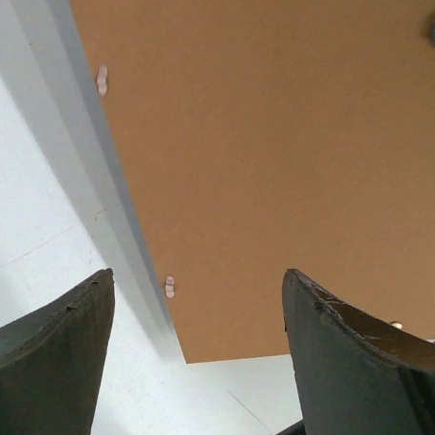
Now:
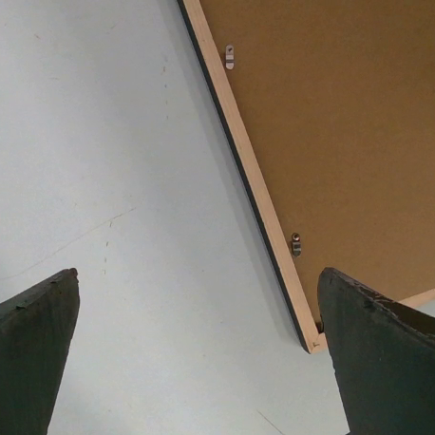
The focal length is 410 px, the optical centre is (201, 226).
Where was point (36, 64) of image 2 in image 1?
[29, 70]
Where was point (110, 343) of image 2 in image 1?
hidden
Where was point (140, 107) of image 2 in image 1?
hidden
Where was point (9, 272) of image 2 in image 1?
[1, 261]
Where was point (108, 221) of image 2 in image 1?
[93, 216]
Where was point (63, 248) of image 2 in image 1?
[51, 240]
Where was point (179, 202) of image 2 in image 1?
hidden
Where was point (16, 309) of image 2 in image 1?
on the gripper
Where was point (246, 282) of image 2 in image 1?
hidden
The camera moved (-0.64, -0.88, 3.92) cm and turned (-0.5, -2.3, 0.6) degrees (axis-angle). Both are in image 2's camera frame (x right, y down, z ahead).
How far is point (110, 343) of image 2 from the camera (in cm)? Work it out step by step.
Same point in image 1: hidden, so can't triangulate
Estimated depth ~ 39.4 cm
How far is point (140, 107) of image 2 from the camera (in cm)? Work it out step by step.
Same point in image 1: hidden, so can't triangulate
Estimated depth ~ 39.2 cm
